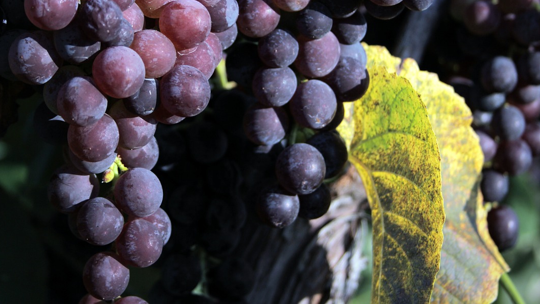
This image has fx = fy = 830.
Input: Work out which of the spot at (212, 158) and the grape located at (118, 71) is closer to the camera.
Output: The closer one is the grape located at (118, 71).
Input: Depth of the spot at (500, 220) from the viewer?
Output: I'd estimate 360mm.
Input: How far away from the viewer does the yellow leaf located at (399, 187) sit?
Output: Roughly 292mm from the viewpoint.
